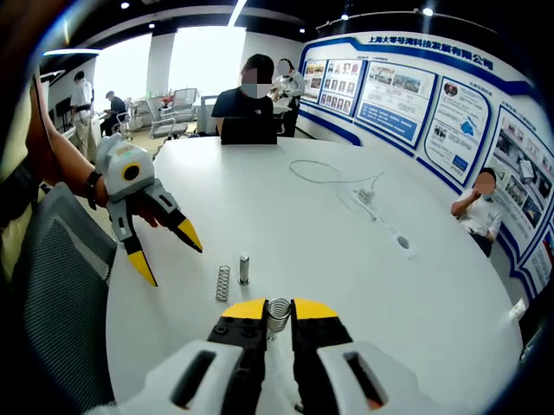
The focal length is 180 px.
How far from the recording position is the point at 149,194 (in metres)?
0.206

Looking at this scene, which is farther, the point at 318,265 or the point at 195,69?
the point at 195,69

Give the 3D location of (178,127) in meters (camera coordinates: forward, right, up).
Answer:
(2.008, -1.389, 1.173)

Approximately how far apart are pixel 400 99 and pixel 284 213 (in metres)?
2.434

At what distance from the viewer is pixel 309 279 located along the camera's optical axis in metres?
0.261

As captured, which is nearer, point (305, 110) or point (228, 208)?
point (228, 208)

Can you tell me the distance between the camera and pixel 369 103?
2.114 m

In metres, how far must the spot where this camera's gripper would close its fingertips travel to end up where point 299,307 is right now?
0.034

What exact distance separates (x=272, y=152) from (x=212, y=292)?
0.534m

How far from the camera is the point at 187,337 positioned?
159mm

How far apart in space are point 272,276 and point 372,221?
29.1cm

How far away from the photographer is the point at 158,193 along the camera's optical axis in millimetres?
217

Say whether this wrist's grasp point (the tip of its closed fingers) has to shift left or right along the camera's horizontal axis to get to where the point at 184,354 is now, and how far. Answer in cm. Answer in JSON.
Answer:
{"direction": "left", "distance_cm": 3.9}

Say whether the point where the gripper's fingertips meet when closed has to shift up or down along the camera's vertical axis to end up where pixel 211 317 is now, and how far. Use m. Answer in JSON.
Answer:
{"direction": "down", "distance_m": 0.069}

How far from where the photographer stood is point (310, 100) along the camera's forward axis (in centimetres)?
355.4

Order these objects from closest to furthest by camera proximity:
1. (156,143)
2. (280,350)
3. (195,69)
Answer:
(280,350), (156,143), (195,69)

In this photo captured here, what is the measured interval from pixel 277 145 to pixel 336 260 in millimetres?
554

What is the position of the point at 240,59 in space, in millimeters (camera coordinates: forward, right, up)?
(3067, -948, 3636)

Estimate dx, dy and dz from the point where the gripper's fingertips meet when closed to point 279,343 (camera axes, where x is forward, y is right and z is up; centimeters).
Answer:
(5.3, -0.6, -9.5)

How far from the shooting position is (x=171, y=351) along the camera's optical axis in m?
0.138

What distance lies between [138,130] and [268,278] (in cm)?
497.2

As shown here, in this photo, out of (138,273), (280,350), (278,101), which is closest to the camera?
(280,350)

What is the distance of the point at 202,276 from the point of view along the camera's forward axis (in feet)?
0.760

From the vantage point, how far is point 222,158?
53.6cm

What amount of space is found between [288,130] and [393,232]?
231.5 centimetres

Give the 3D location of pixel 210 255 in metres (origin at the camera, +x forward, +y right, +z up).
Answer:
(0.263, -0.108, -0.066)

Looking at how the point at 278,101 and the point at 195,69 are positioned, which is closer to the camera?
the point at 278,101
